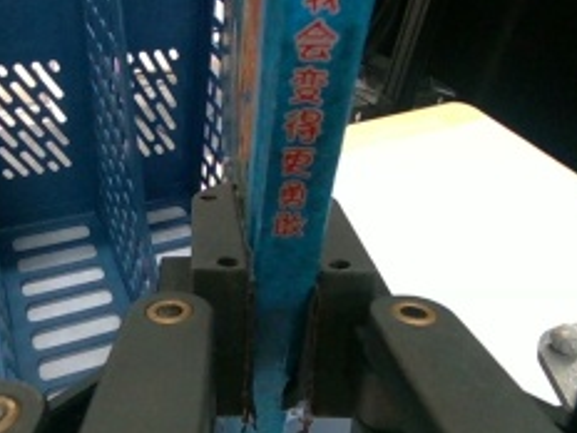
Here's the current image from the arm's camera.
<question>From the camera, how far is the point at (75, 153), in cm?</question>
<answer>~39.1 centimetres.</answer>
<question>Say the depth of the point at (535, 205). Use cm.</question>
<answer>~54.8 centimetres.</answer>
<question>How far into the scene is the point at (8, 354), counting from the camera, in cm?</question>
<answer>~29.5 centimetres.</answer>
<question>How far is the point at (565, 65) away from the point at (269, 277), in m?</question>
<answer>~1.603 metres.</answer>
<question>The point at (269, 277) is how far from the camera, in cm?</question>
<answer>~8.2 centimetres.</answer>
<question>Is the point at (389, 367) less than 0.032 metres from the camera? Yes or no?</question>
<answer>No.</answer>
